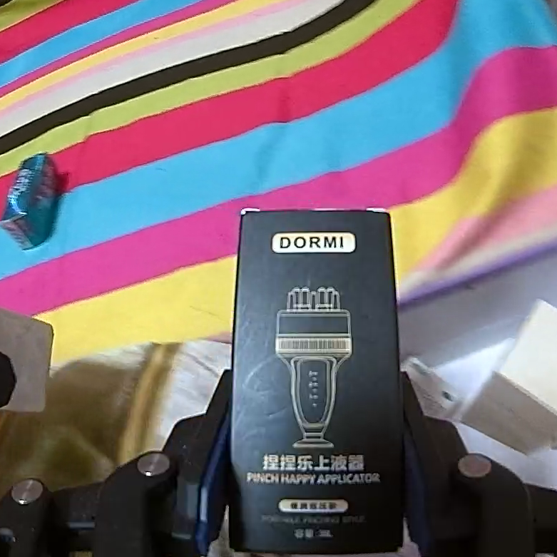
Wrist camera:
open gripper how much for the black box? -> 36 millimeters.
